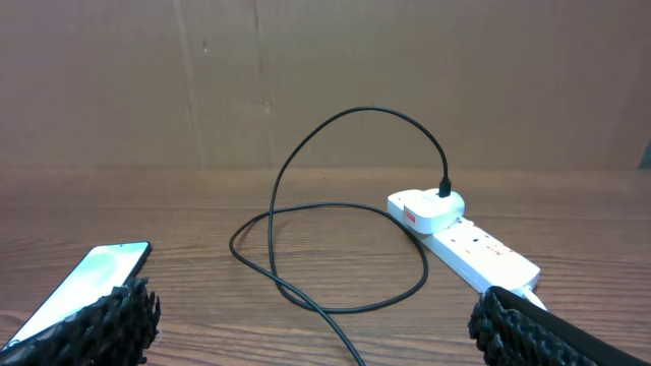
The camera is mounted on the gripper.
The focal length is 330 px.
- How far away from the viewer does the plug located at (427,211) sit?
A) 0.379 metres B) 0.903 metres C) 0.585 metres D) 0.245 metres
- A
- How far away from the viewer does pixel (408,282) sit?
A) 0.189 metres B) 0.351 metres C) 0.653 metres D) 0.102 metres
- B
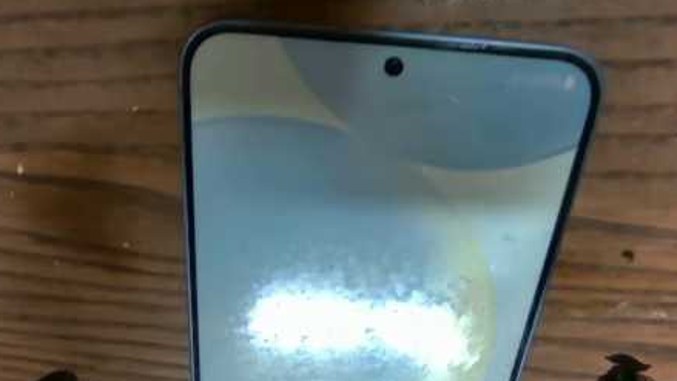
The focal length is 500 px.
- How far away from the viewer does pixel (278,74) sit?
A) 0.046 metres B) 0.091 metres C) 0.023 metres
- B
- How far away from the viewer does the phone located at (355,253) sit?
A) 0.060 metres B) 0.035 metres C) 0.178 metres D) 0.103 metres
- D
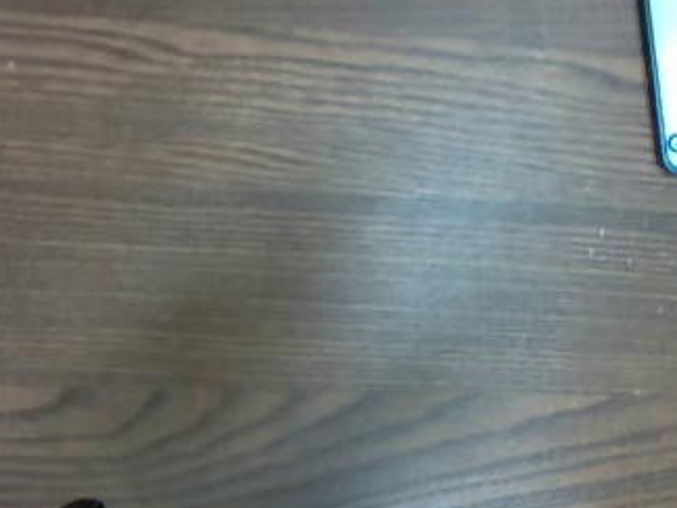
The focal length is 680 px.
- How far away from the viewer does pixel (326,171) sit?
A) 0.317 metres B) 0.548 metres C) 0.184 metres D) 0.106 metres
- A
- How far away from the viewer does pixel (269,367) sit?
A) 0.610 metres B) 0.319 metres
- B
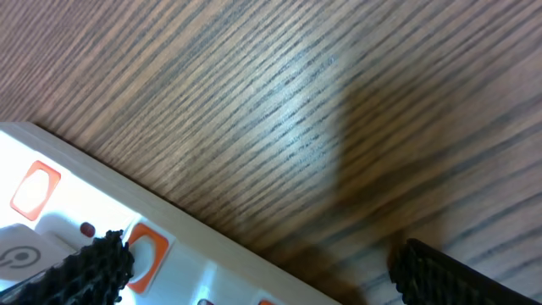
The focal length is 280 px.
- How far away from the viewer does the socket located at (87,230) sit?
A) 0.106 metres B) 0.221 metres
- A
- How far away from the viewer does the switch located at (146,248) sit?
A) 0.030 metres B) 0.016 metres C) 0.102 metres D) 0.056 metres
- C
